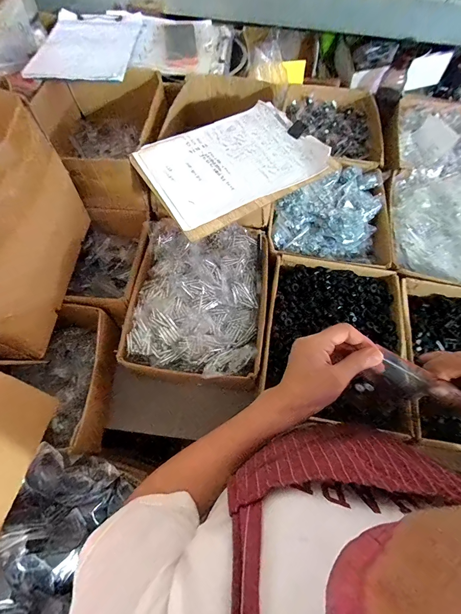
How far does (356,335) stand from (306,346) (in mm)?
60

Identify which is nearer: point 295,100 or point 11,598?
point 11,598

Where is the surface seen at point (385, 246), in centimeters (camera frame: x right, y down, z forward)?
(34.0, -13.3, 64.0)

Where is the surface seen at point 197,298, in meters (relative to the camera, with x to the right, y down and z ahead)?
(-0.062, -0.016, 0.552)

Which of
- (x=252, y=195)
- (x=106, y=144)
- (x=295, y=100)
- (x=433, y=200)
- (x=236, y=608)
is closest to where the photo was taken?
(x=236, y=608)

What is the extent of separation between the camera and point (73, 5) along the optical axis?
760mm

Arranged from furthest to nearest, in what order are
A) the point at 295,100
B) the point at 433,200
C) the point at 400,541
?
1. the point at 295,100
2. the point at 433,200
3. the point at 400,541

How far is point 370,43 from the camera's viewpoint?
2.980 feet

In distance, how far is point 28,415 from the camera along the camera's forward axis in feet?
1.322

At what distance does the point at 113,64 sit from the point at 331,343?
0.761m

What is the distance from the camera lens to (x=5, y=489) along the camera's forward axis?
14.44 inches

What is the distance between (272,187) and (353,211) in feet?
0.832

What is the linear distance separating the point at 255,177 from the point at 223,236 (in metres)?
0.148

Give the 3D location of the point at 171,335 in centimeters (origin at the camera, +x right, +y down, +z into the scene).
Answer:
(-10.6, 5.2, 53.0)

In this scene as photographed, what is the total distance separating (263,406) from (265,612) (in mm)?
196

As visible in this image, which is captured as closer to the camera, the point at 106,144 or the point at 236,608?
the point at 236,608

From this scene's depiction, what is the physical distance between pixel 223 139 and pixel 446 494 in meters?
0.607

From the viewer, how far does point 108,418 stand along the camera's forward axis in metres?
0.569

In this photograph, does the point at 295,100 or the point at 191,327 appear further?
the point at 295,100

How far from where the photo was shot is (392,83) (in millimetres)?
842

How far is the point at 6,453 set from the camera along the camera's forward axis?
36.7cm

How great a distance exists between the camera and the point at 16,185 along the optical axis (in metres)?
0.393

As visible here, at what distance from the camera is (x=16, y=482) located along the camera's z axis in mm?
380
